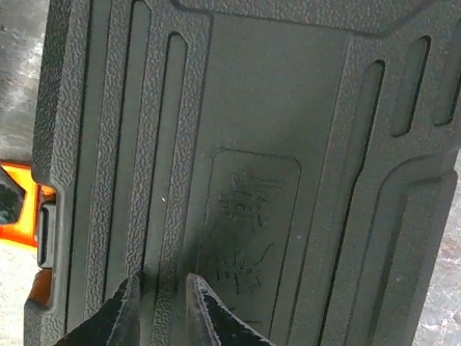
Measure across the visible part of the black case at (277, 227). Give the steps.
Physical size: about 12.6 cm
Endpoints: (56, 218), (440, 235)
Size in the image = sqrt((440 - 56)^2 + (235 - 218)^2) = 384 px
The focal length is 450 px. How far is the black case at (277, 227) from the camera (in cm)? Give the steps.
Depth = focal length * physical size / size in the image = 450 * 12.6 / 384 = 14.8 cm
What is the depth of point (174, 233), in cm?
14.7
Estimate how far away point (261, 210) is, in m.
0.15
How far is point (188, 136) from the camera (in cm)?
14.0
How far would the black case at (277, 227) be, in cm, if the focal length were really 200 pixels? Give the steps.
Depth = focal length * physical size / size in the image = 200 * 12.6 / 384 = 6.6 cm
